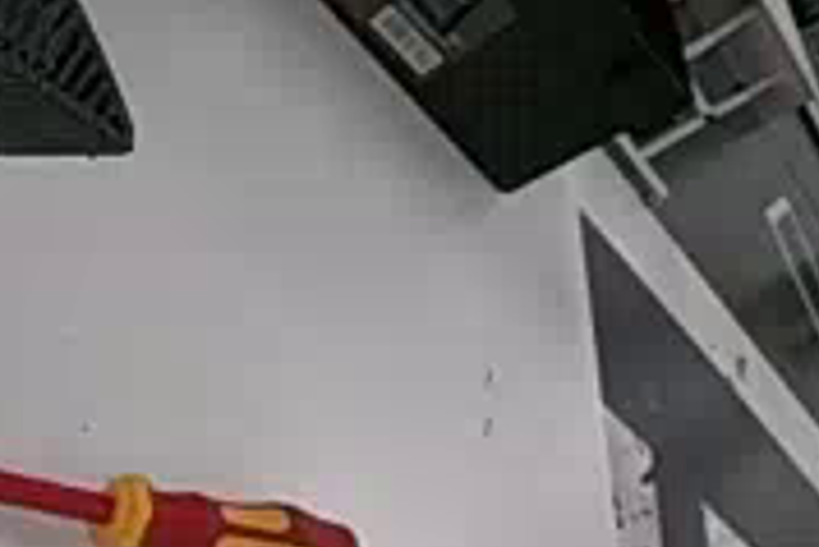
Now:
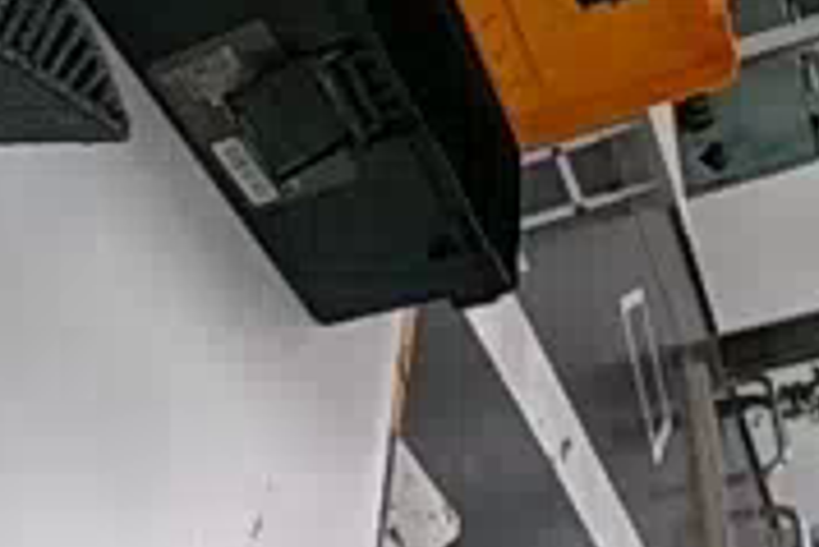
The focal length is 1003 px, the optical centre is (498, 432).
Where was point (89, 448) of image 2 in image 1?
[327, 299]
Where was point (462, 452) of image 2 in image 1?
[640, 384]
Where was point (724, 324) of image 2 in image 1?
out of view
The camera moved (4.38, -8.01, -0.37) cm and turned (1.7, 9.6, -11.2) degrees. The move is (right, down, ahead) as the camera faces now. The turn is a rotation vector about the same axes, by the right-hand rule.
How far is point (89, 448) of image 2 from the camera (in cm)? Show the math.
In image 1: (327, 299)
Lens distortion: small
Corrected for the turn = (327, 299) rotated by (-1.7, -9.6, 11.2) degrees = (177, 276)
Disparity in y = 276 - 448 = -172 px
Pixels from centre = 276 - 432 = -156 px
Depth = (focal length * move down - pixels from centre * move ahead) / disparity = (1003 * (-8.01) - (-156) * (-0.37)) / (-172) = (-8034.03 - 57.72) / (-172) = -8091.75 / (-172) = 47.0 cm
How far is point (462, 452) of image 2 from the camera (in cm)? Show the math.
In image 1: (640, 384)
Lens distortion: small
Corrected for the turn = (640, 384) rotated by (-1.7, -9.6, 11.2) degrees = (476, 426)
Disparity in y = 426 - 452 = -26 px
Pixels from centre = 426 - 432 = -6 px
Depth = (focal length * move down - pixels from centre * move ahead) / disparity = (1003 * (-8.01) - (-6) * (-0.37)) / (-26) = (-8034.03 - 2.22) / (-26) = -8036.25 / (-26) = 309.1 cm
